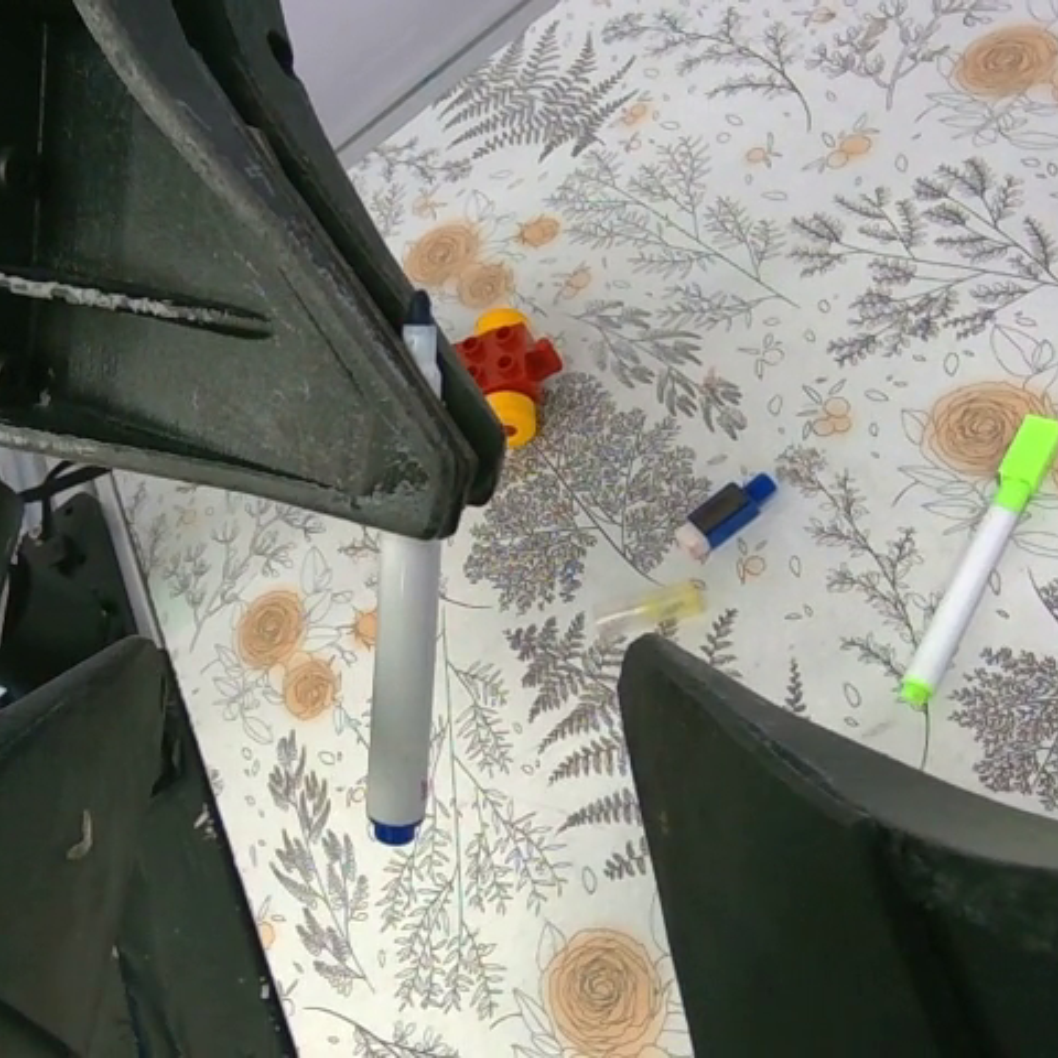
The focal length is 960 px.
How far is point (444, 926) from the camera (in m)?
0.348
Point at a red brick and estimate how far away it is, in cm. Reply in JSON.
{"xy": [503, 364], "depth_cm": 41.4}
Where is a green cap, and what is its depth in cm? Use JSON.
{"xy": [1028, 452], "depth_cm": 31.4}
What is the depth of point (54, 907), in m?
0.103
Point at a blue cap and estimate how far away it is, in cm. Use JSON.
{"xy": [728, 512], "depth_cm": 35.5}
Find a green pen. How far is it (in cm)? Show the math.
Position in the image: (970, 578)
Endpoints: (913, 703), (1048, 416)
Size in pixels = √((1048 − 913)² + (703 − 416)²) = 317 px
Actual size ≈ 10.8 cm
Distance = focal length × actual size / size in pixels = 960 × 10.8 / 317 = 32.7 cm
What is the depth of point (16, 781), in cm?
9.4
